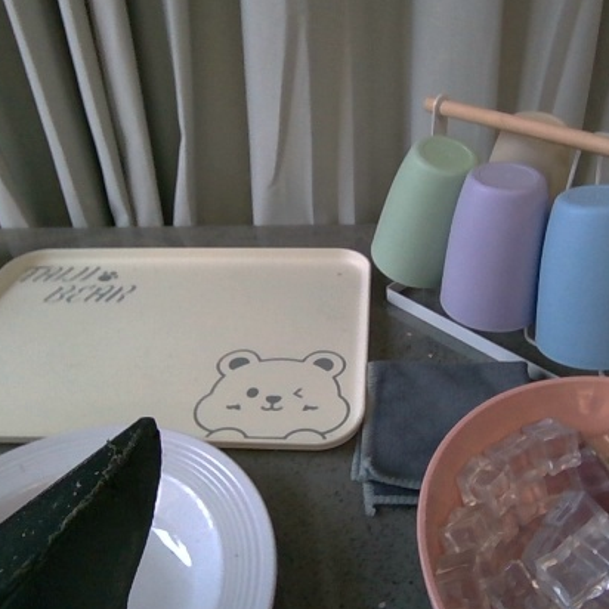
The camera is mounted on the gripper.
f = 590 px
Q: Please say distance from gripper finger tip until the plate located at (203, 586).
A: Around 25.7 centimeters.
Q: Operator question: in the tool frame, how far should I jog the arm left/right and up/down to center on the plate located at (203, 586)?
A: 8.9 centimeters left and 21.2 centimeters down.
